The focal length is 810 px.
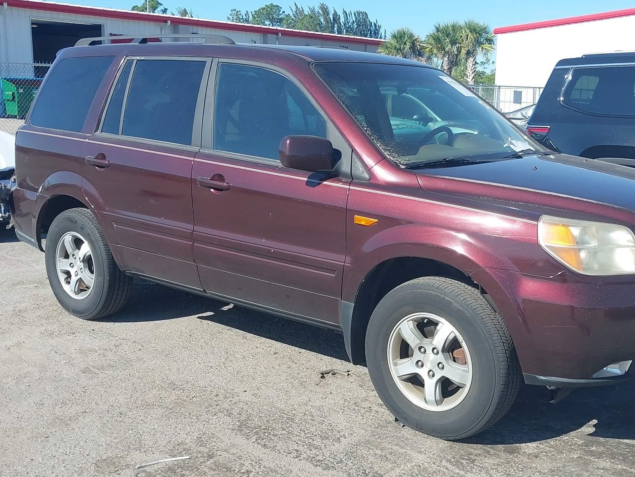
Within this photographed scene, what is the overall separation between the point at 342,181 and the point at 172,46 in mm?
1849

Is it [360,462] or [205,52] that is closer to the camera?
[360,462]

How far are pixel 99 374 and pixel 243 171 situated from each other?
148cm

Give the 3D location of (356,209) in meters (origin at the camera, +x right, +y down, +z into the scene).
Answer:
(0.20, -0.15, 4.11)

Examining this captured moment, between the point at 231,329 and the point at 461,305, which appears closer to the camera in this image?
the point at 461,305

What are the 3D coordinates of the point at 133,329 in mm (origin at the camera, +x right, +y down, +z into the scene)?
(-1291, 639, 5667)

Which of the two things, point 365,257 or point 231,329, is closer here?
point 365,257

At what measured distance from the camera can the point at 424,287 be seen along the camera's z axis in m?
3.84

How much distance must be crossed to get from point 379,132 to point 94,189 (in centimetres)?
221

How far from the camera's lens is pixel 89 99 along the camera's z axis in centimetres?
576

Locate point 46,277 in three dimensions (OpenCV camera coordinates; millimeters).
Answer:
(-2417, 352, 7246)

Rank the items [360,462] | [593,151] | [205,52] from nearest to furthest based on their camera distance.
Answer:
[360,462], [205,52], [593,151]

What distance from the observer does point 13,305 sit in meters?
6.26

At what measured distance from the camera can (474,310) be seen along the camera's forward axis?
3.66 metres

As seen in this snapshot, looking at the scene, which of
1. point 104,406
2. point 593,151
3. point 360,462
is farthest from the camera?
point 593,151

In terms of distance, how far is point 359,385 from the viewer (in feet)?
15.3

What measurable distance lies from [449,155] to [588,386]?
1.49 meters

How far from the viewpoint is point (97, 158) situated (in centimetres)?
548

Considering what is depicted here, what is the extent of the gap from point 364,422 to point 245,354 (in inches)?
49.8

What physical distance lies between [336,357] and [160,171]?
5.28 feet

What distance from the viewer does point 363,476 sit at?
3536mm

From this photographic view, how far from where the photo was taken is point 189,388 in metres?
4.57

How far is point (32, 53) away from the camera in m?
31.6
